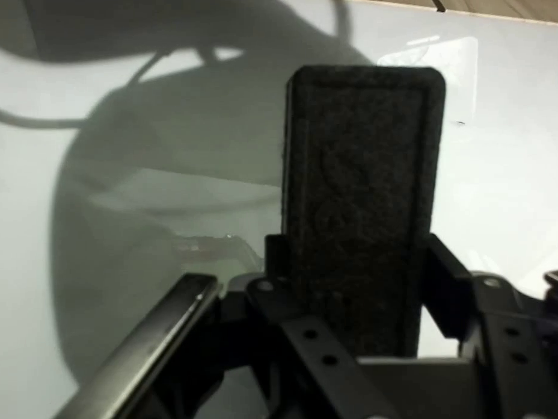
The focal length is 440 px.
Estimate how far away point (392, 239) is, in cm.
16.6
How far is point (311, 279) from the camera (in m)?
0.17
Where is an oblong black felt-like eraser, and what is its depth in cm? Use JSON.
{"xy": [364, 116], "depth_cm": 16.1}
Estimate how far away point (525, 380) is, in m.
0.08
